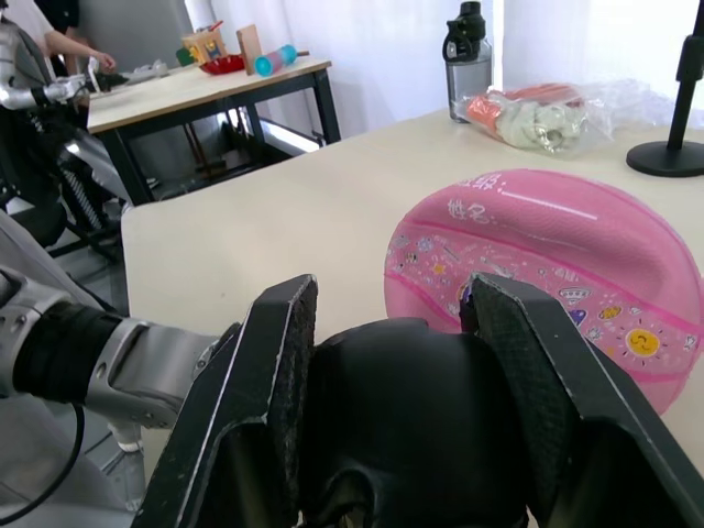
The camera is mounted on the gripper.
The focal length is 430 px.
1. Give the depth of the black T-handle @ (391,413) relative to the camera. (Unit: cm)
6.7
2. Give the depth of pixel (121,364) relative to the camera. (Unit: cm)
25.6
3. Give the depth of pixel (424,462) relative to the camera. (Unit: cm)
6.1
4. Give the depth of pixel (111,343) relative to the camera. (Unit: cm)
25.5
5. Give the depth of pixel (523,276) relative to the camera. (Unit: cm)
24.0
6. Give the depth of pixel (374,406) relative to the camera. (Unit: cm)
6.8
